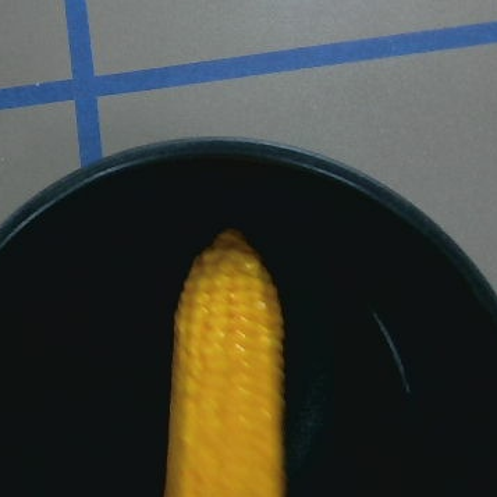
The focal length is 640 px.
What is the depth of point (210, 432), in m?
0.201
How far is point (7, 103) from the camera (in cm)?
29.2
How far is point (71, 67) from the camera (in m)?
0.294
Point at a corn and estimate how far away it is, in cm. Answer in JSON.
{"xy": [226, 478], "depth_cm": 19.5}
